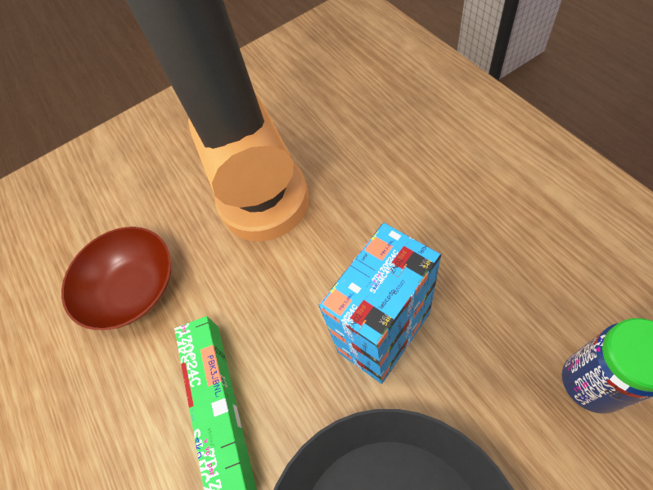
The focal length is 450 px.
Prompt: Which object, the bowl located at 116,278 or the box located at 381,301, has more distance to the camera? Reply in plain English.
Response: The bowl is farther.

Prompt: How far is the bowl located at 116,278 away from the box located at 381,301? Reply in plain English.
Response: I'd say 40.1cm.

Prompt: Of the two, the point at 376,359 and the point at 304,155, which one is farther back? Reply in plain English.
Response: the point at 304,155

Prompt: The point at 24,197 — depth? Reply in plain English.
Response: Looks like 71.2cm.

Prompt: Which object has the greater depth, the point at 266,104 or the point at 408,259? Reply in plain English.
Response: The point at 266,104, I'd say.

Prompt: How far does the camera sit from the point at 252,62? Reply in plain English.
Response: About 79.4cm from the camera.

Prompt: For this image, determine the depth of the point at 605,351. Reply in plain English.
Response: Its depth is about 38.5cm.

